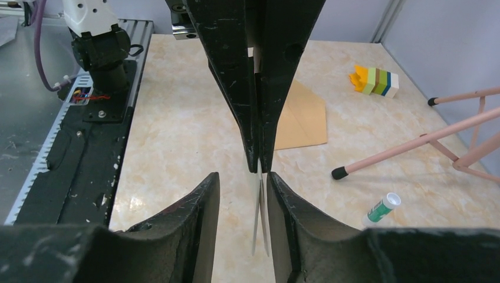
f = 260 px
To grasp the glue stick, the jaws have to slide right.
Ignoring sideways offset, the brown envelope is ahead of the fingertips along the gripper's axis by 0.27 meters.
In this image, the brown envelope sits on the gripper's right.
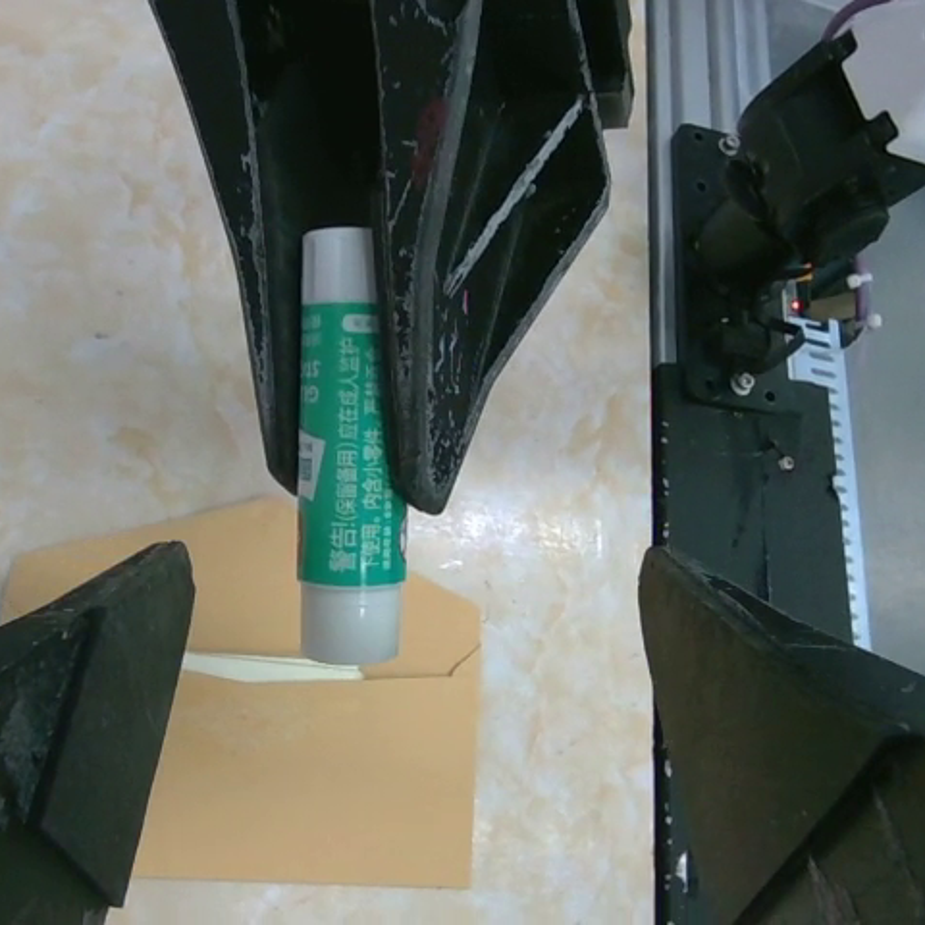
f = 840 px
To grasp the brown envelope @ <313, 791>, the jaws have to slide left.
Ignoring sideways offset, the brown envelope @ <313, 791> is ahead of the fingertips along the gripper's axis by 0.05 meters.
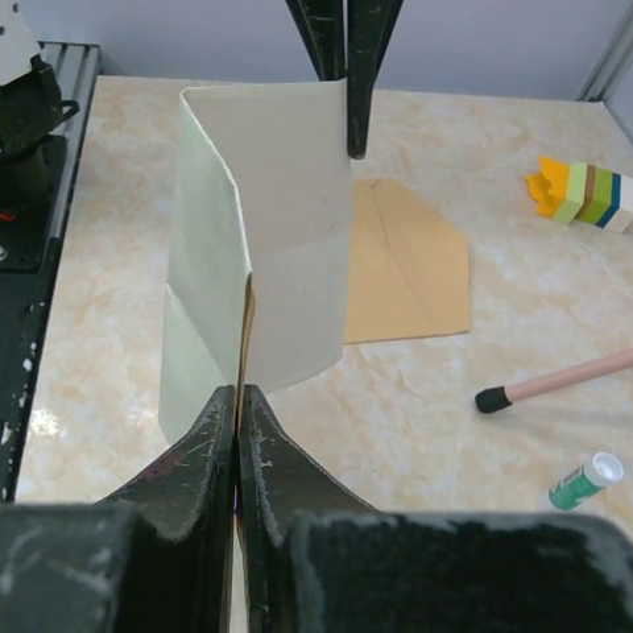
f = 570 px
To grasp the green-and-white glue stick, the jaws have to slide right.
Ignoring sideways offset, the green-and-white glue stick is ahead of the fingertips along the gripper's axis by 0.08 meters.
